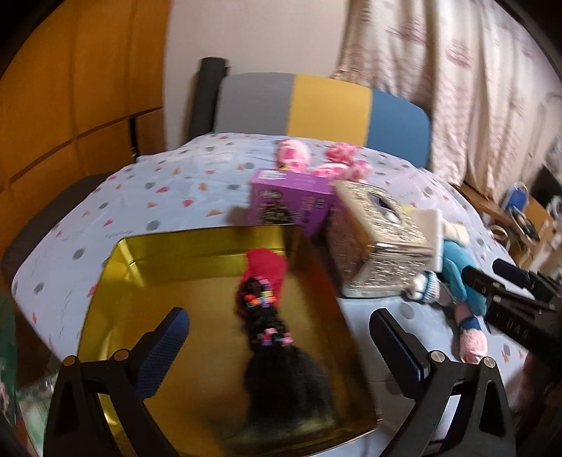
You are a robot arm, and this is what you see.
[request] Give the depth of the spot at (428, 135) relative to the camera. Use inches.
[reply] 32.4 in.
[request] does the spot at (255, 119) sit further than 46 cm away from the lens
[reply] Yes.
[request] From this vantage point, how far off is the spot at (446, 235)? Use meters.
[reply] 0.293 m.
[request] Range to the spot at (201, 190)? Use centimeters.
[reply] 46.7 cm.
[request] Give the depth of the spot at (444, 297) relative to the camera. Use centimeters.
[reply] 26.9 cm.
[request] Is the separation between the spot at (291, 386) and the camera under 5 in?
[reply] No.
